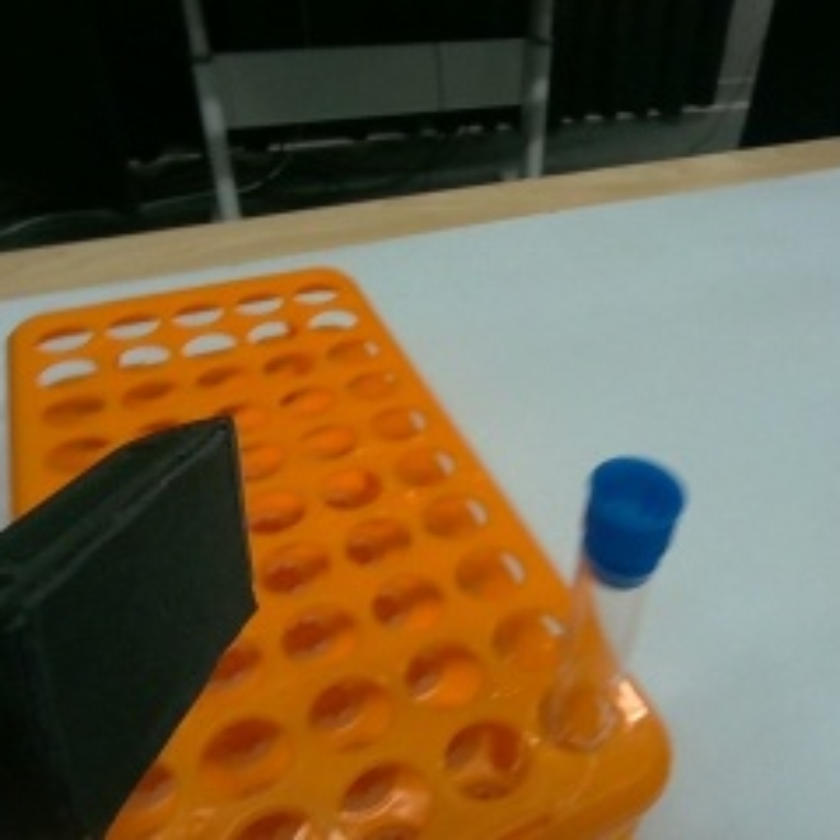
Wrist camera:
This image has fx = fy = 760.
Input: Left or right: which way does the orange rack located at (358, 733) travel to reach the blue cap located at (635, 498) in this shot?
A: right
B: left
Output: A
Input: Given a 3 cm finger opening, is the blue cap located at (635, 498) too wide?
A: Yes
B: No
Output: B
